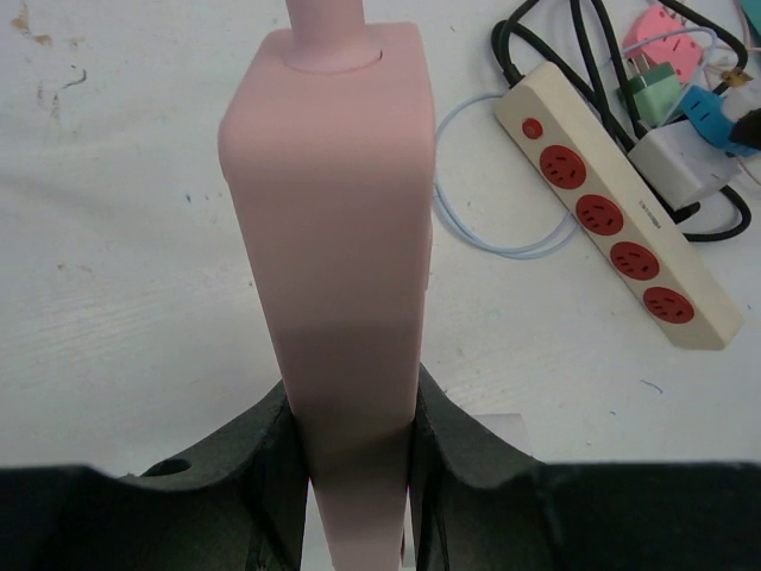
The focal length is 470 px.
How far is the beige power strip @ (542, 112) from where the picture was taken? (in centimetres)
31.2 cm
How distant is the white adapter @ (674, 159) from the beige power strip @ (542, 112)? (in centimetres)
10.3 cm
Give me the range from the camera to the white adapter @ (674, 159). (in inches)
12.8 in
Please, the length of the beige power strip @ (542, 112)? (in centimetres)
24.3 cm
